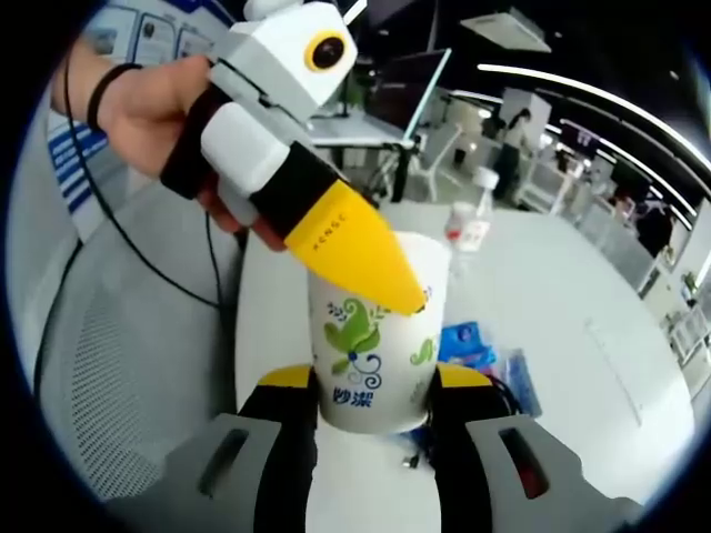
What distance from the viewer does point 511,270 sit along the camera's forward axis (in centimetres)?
39.7

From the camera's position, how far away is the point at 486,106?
326.1 centimetres

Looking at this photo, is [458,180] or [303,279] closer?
[303,279]

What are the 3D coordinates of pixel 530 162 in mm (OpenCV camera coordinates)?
(1734, -1036, 1903)

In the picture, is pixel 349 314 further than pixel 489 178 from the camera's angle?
No

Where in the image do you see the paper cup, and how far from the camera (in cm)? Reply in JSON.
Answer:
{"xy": [372, 340], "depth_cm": 7.9}

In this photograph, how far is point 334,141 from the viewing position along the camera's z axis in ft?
1.335

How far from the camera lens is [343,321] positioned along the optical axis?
81mm

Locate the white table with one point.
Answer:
(578,333)

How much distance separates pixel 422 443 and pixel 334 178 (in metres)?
0.209

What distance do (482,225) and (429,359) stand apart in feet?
0.833

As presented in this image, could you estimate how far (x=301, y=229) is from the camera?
0.067m

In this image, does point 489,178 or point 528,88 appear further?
point 528,88

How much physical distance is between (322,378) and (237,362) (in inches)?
6.78

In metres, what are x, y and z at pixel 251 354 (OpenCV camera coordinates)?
(-0.120, 0.099, 0.210)

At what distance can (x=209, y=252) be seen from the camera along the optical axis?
27.9cm

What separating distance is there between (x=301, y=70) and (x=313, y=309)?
0.119 metres

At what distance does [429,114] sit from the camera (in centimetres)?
411.5

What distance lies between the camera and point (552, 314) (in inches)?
12.29
